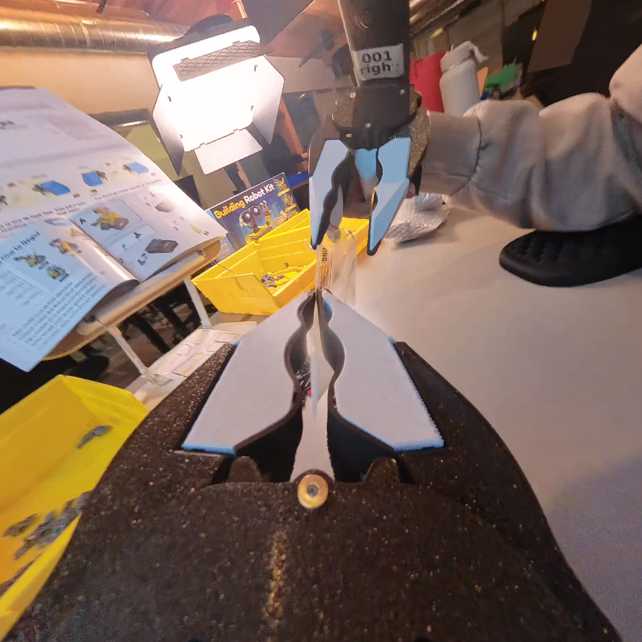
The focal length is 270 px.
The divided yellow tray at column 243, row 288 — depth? About 516 mm
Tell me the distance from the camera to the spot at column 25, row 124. About 428 mm
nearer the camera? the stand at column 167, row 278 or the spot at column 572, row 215 The spot at column 572, row 215
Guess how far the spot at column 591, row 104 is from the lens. About 264 mm
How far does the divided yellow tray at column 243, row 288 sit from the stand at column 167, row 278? About 134 mm
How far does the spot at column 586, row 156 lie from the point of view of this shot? About 275 mm
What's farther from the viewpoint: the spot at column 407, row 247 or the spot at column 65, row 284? The spot at column 407, row 247
